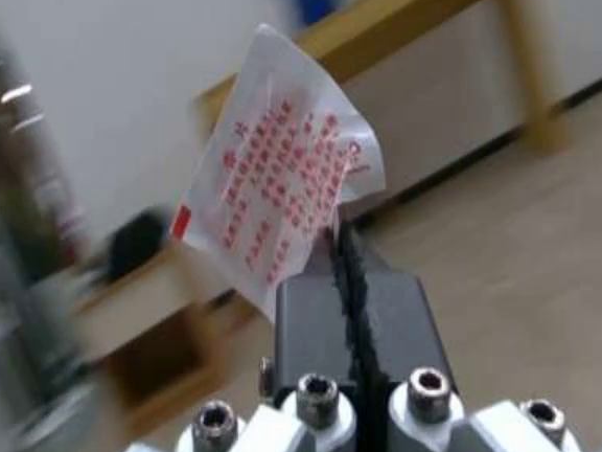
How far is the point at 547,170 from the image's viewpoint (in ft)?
6.77

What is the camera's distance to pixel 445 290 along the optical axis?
1665mm

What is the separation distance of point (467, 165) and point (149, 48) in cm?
161.0

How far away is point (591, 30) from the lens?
249.4cm

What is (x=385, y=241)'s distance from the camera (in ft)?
7.49

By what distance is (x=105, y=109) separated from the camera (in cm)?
222.3

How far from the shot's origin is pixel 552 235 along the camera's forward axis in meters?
1.61

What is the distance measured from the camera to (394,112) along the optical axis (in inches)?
104.01

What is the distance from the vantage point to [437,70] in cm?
260.4

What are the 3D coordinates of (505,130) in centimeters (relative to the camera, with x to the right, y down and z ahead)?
(103.8, -36.3, 261.4)

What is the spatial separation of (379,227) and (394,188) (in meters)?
0.22

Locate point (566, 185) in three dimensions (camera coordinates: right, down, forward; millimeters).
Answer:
(961, -108, 1851)

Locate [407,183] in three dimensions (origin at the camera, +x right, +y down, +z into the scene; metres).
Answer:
(0.555, -0.165, 2.681)

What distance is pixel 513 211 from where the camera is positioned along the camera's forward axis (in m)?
1.90
